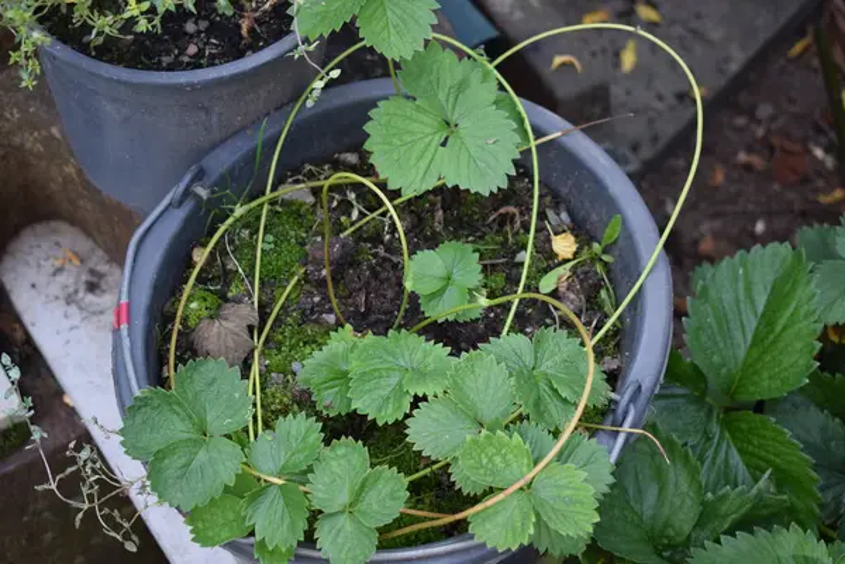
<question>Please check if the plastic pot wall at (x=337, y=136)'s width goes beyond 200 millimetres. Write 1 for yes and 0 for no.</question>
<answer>1</answer>
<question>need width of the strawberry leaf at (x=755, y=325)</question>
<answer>around 81 millimetres</answer>
